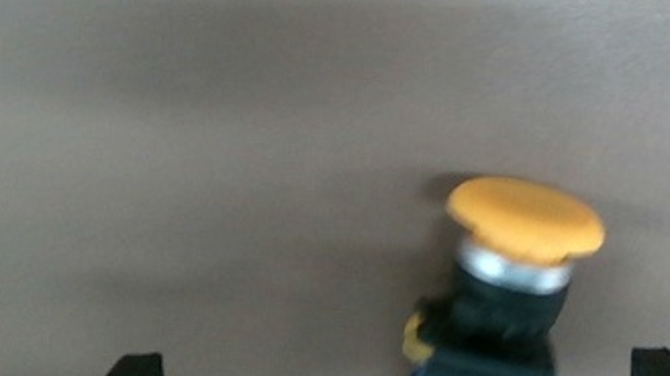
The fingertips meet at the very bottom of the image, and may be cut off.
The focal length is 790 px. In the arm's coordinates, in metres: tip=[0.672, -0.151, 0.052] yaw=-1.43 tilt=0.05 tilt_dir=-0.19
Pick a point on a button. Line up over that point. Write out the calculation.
Button: at (499, 350)
Where the gripper would land: (406, 279)
Error right in the image ≈ 0.024 m
Error up in the image ≈ -0.010 m
Image right, in the arm's axes = (cos(yaw), sin(yaw)) = (cos(-1.43), sin(-1.43)) = (0.140, -0.990)
Image up, in the arm's axes = (-sin(yaw), cos(yaw)) = (0.990, 0.140)
Move = error right × image right + error up × image up = 0.024 × (0.140, -0.990) + (-0.010) × (0.990, 0.140) = (-0.007, -0.025) m
Goal = tip + move = (0.672, -0.151) + (-0.007, -0.025) = (0.665, -0.176) m
Length of the move = √((-0.007)² + (-0.025)²) = 0.026 m
Lined up to begin with (within 0.02 m)? 0.026 ≥ 0.02, so no
